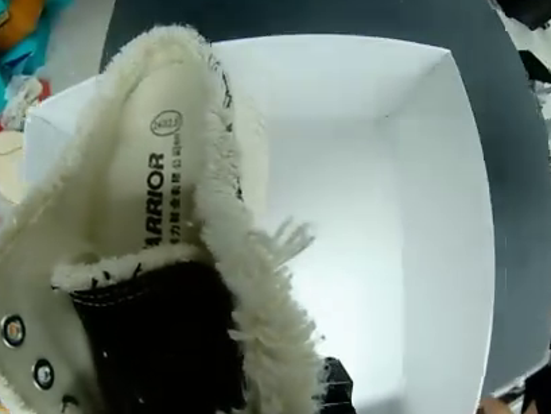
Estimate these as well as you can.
[request] Distance of pixel <399, 331> from the lens? Use cm.
[reply] 27.1
[request] Please tell me the depth of the white box at <408, 252> as seen from the camera. Use cm.
[reply] 27.5
[request] depth from camera for pixel <305, 302>
Use cm.
[reply] 26.8
[request] Next: pixel <377, 308> or pixel <28, 182>, which is closer to the camera?
[reply] pixel <28, 182>
[request] Pixel <377, 308> from the white box at <408, 252>, distance? Use cm.
[reply] 6.6
